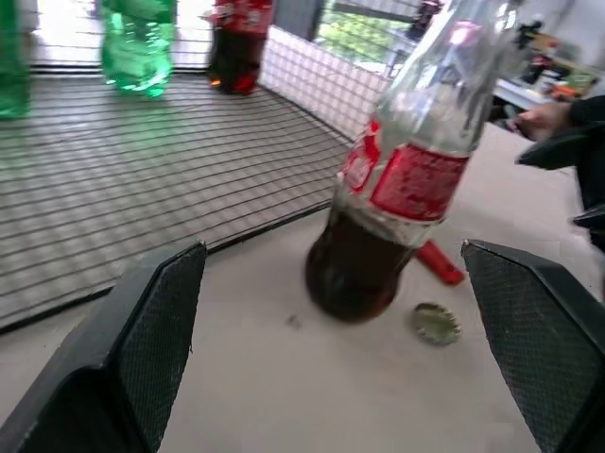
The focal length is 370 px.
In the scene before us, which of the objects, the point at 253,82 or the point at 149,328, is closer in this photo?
the point at 149,328

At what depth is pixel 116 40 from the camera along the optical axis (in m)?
0.302

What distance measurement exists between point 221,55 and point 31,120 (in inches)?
7.47

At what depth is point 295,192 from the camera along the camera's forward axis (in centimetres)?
27.1

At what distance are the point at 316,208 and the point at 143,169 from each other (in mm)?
119

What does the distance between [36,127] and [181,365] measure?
0.248 metres

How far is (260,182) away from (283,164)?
3.9cm

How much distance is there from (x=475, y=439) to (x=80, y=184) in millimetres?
243

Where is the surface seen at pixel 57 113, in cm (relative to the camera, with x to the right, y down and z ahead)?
(-18.1, -8.5, 27.3)

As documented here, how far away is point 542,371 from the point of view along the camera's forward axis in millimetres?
68

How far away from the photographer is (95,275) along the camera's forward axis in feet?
0.566

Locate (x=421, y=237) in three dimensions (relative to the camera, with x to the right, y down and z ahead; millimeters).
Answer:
(58, 5, 184)

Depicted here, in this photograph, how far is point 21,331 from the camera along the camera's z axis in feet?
0.471

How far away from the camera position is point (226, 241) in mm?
215

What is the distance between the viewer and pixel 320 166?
1.047 feet

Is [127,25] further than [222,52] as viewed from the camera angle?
No

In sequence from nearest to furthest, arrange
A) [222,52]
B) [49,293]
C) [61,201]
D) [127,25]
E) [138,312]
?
[138,312], [49,293], [61,201], [127,25], [222,52]

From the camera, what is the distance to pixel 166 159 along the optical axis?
0.265 m

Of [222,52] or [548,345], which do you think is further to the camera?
[222,52]

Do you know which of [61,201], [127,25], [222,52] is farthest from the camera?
[222,52]

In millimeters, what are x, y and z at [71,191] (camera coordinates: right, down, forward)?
(-133, -21, 213)

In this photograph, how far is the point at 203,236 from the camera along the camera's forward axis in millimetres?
212

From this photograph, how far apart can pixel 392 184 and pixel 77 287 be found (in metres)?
0.148
